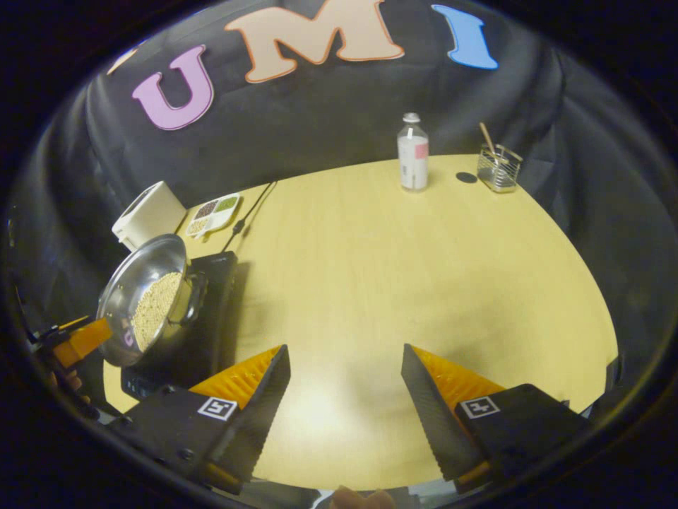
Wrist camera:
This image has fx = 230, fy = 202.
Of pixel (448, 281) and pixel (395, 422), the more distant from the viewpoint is pixel (448, 281).
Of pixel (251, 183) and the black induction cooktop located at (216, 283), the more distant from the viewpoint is pixel (251, 183).
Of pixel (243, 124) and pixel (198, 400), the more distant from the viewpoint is pixel (243, 124).
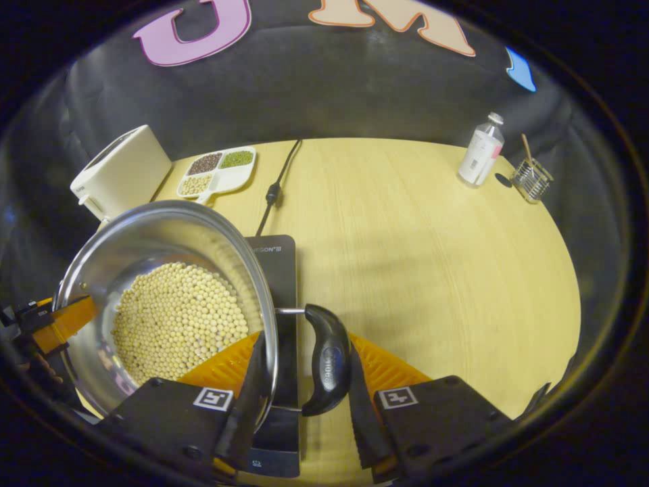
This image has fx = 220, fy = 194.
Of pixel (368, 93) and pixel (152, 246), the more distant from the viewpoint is pixel (368, 93).
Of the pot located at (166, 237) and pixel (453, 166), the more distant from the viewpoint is pixel (453, 166).
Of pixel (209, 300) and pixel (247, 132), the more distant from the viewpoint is pixel (247, 132).
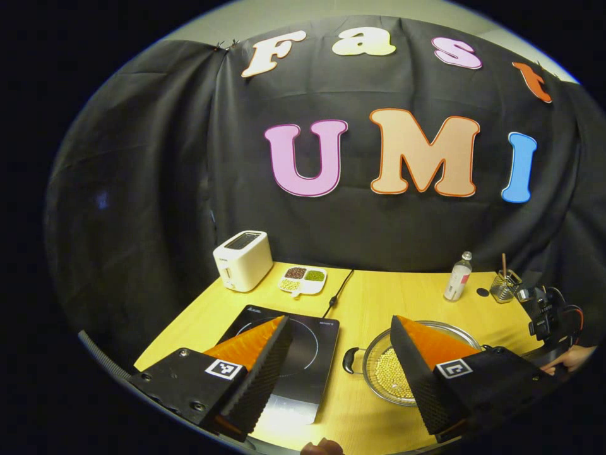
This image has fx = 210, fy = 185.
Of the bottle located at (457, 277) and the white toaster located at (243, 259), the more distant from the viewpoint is the white toaster.
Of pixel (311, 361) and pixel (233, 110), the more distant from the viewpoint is pixel (233, 110).
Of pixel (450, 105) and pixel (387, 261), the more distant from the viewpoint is pixel (387, 261).
